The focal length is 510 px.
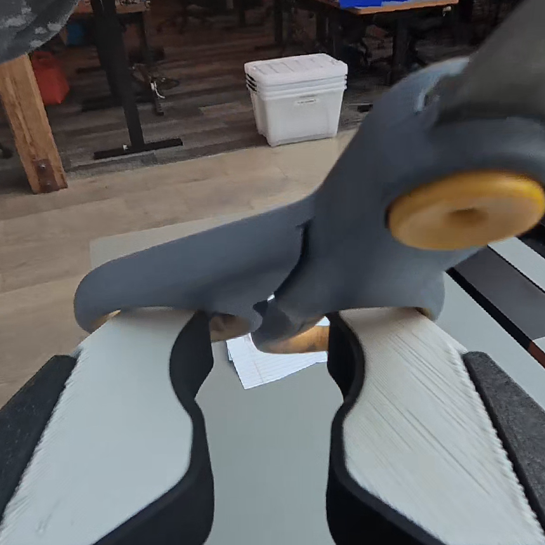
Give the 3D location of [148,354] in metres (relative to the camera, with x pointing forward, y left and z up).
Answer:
(0.093, 0.023, -0.015)

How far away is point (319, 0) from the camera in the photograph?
378.2 cm

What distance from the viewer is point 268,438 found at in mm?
605

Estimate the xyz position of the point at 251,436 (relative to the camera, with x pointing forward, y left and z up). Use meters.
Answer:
(0.609, 0.025, -0.202)

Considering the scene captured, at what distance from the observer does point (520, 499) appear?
67mm

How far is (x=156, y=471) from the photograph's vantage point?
2.79 inches

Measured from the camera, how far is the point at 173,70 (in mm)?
5028

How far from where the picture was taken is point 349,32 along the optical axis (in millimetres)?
4418

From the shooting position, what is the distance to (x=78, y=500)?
0.219ft

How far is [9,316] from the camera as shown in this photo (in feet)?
6.589

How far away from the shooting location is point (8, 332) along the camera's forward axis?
1.933 metres
